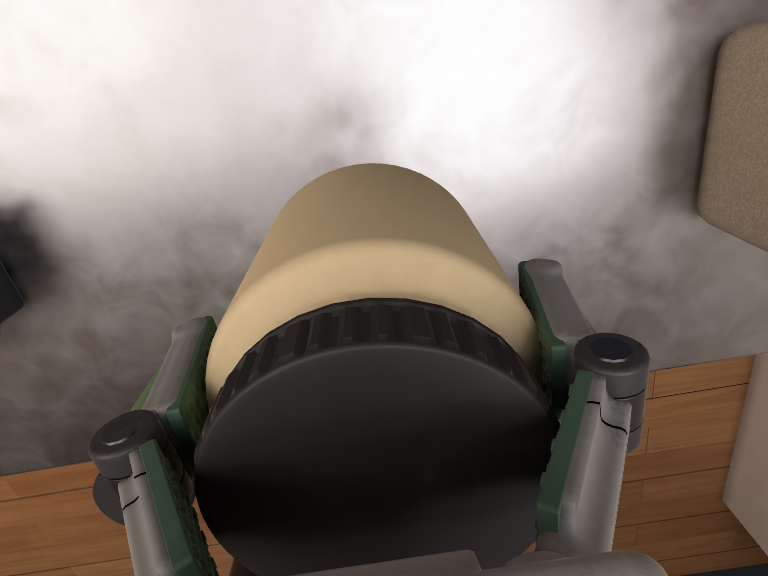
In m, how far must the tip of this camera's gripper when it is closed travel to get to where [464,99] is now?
0.336

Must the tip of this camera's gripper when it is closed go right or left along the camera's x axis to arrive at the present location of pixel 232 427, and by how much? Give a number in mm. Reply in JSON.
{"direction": "left", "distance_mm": 26}

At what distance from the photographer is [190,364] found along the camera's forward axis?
0.133m

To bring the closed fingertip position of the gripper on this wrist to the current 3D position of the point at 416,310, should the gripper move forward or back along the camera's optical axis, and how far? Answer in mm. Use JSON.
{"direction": "back", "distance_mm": 60}

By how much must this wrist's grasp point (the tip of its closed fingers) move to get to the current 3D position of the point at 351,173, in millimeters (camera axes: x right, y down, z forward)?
(-8, -58, 22)

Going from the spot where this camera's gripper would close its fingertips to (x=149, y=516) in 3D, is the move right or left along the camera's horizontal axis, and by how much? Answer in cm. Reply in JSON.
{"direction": "left", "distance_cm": 4.0}

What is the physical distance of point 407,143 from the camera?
44.1cm

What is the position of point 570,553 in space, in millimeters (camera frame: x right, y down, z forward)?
(30, 43, 75)

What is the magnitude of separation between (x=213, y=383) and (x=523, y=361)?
0.081m

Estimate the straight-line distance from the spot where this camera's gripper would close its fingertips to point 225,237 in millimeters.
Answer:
360

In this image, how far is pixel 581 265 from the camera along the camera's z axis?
1.660ft

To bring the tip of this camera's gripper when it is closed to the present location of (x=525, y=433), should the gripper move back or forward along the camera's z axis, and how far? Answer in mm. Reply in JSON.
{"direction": "back", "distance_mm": 59}

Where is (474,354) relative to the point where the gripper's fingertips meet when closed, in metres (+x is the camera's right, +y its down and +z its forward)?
(0.023, 0.000, -0.068)

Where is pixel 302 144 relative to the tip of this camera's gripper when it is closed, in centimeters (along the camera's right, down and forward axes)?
(-7.2, -14.9, 27.9)

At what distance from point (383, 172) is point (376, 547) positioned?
4.97 inches

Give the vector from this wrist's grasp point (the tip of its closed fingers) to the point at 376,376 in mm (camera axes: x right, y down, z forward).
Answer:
(4, 4, -68)

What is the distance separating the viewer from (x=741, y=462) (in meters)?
1.771

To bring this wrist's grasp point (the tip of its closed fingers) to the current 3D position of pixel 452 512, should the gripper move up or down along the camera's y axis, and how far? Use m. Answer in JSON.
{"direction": "down", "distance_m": 0.040}

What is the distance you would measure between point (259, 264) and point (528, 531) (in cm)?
9.9

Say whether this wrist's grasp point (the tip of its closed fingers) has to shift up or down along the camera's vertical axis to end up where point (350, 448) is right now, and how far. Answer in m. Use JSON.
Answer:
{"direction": "down", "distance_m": 0.021}
